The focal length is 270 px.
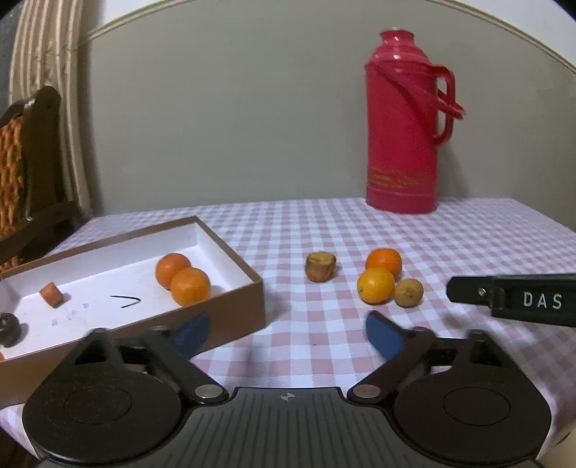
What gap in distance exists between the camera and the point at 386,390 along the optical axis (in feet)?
0.199

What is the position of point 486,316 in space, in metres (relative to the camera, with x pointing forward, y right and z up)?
(0.194, 0.184, -0.064)

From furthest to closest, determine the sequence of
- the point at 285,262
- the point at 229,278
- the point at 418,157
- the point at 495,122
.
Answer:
the point at 495,122 > the point at 418,157 > the point at 285,262 > the point at 229,278

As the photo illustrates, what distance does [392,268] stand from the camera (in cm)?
25.2

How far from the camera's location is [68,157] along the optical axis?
1.661 ft

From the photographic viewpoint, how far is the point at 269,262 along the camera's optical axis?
0.322 m

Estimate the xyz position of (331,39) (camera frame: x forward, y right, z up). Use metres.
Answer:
(0.454, 0.095, 0.458)

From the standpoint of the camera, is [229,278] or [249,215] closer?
[229,278]

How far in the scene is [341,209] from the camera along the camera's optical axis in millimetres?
499

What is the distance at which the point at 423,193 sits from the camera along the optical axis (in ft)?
1.457

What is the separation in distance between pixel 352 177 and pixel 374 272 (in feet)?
1.311

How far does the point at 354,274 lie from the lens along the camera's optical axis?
0.287 metres

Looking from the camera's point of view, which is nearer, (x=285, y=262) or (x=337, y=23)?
(x=285, y=262)

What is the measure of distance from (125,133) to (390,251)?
652mm

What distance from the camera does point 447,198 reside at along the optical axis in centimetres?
54.9

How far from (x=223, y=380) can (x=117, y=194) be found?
2.117 feet

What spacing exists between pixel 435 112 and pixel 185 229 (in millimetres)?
458

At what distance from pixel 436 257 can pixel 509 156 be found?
1.775 feet

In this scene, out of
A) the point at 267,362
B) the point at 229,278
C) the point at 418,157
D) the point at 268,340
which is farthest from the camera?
the point at 418,157

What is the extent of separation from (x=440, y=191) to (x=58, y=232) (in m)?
0.945

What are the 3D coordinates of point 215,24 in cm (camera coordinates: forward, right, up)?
(43.9, -16.6, 51.1)

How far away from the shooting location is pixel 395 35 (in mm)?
360

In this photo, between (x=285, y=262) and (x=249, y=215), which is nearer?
(x=285, y=262)
